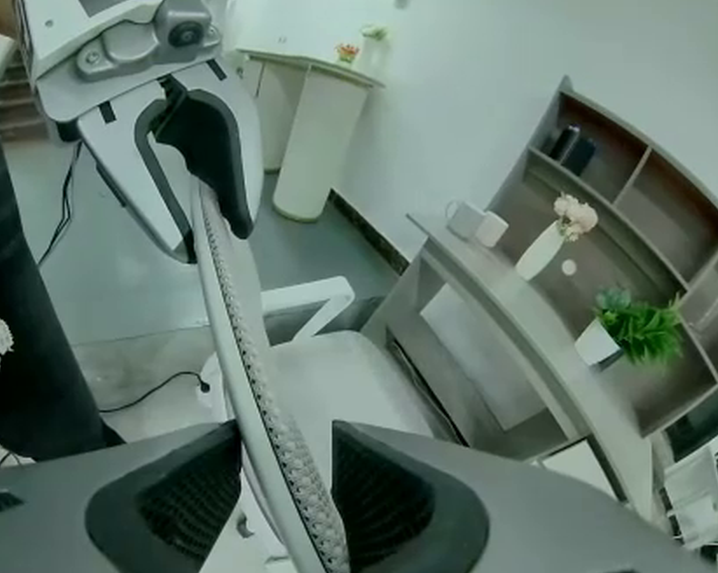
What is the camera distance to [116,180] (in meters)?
0.090

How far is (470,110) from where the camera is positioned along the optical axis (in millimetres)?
1000

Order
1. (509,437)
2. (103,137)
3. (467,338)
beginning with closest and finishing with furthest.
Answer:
(103,137) < (509,437) < (467,338)

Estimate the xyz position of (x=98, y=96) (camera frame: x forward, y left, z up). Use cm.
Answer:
(7.1, 11.6, 9.6)

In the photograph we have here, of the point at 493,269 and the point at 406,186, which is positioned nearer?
the point at 493,269

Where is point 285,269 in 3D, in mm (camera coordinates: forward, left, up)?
(1046, 296, 70)

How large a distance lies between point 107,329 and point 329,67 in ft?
3.980

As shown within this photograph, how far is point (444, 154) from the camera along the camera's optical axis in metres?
1.131

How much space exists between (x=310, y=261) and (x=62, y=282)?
0.964 metres

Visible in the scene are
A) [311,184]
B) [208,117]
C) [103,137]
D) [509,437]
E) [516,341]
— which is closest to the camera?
[103,137]

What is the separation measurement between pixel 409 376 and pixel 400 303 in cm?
48.0

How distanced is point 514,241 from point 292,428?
3.536 feet

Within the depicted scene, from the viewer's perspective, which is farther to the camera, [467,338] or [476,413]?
[467,338]

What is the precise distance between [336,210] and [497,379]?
1.252 metres

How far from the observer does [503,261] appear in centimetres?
86.0

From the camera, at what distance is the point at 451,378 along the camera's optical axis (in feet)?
3.287

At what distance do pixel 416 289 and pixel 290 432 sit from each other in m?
0.919

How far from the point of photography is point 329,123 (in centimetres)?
110.9

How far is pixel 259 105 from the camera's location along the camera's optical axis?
1358mm

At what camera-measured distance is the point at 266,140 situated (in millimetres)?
1539

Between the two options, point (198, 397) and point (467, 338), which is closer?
point (198, 397)

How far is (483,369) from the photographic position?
3.366 ft

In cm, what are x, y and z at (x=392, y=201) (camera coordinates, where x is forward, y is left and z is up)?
(137.9, -18.1, 43.9)
